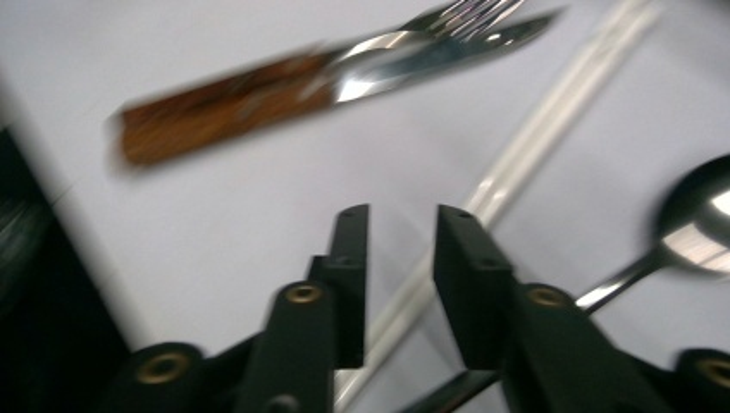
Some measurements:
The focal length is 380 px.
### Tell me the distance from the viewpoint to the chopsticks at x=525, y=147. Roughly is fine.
15 cm.

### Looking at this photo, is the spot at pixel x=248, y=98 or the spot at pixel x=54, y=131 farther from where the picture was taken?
The spot at pixel x=54, y=131.

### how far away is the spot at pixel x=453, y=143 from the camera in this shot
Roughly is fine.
15 cm.

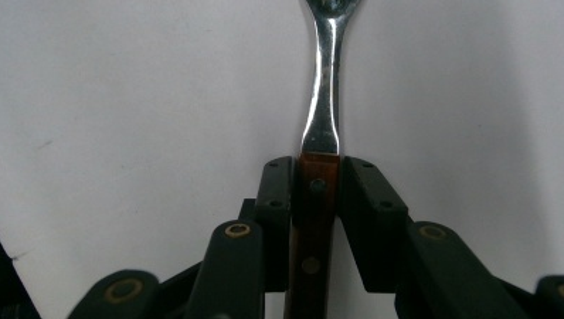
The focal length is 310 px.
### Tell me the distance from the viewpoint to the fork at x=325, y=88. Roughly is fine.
9 cm.

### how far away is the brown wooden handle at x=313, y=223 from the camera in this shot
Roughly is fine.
8 cm.

